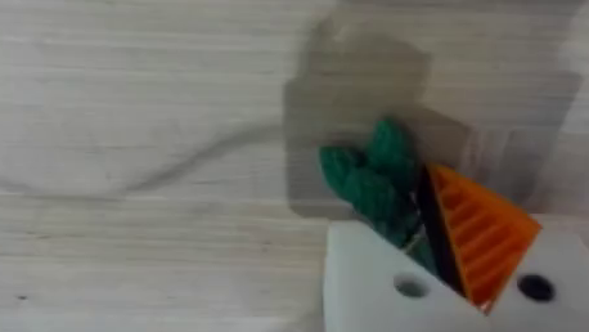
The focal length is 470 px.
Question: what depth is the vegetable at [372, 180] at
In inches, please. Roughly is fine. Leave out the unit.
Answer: 7

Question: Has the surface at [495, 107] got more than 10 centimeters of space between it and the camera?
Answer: Yes

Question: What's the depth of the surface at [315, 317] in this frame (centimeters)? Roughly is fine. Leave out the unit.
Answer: 25

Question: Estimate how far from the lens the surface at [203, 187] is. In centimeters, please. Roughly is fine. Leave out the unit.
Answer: 20

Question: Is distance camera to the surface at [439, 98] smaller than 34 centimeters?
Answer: Yes

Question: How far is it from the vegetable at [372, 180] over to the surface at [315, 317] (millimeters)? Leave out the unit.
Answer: 102

